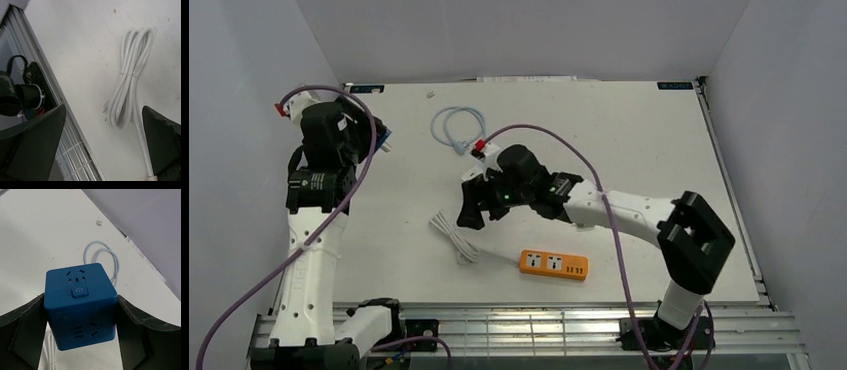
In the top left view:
How far away is the coil at pixel (130, 84) from the hand's fingertips in centimeters? Number only.
Answer:
10.8
